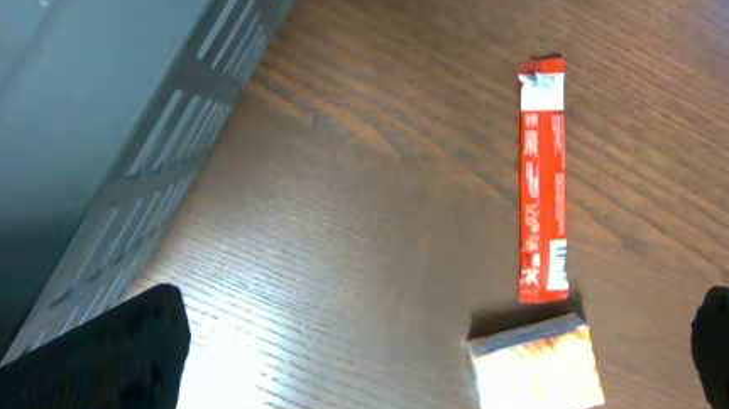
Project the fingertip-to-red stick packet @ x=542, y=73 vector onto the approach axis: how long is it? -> Approx. 0.268m
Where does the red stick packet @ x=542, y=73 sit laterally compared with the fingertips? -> 0.070m right
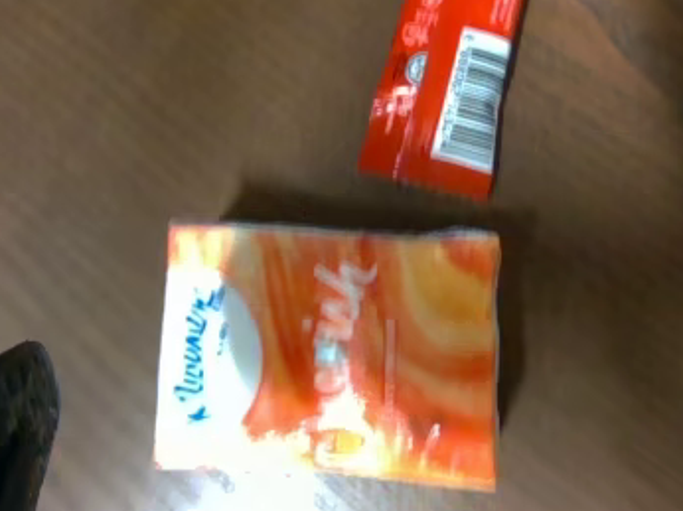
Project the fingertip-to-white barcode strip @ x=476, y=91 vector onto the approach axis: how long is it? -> Approx. 0.079m
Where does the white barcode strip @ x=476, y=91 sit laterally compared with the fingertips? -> 0.025m right
